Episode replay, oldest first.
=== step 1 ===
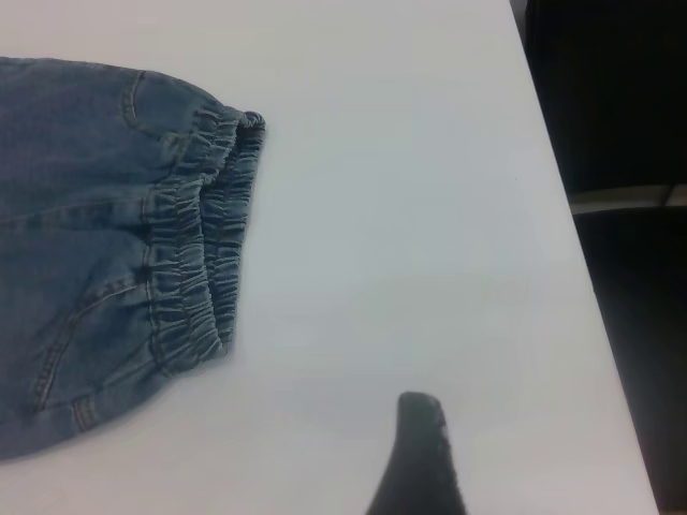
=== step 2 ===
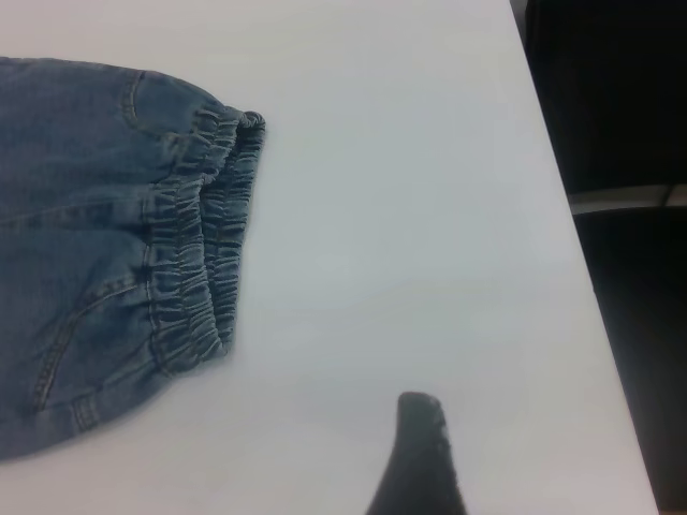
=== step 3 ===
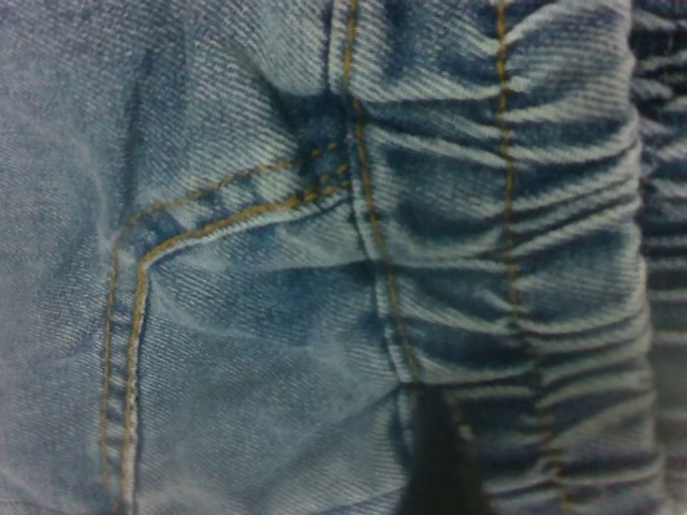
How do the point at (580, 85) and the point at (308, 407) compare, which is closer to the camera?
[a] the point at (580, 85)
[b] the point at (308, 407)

[a]

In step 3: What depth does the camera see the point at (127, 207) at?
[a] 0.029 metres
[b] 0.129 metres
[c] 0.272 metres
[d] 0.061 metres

[b]

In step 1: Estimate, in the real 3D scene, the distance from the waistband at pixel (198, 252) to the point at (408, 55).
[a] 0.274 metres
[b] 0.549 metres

[a]

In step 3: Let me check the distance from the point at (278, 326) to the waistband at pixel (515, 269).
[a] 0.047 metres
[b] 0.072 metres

[a]

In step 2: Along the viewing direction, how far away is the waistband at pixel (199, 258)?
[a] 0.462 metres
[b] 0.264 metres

[a]

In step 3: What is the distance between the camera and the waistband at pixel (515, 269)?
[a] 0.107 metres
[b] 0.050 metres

[a]

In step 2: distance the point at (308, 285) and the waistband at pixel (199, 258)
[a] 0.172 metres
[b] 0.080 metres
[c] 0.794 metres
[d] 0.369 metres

[b]

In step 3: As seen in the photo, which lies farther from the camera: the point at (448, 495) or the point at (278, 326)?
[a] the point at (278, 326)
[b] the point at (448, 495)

[a]

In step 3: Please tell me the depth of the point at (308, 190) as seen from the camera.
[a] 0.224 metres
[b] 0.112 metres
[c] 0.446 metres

[b]

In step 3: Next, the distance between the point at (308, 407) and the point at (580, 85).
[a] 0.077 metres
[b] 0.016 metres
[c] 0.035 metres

[a]

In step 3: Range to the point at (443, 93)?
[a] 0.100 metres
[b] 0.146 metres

[a]

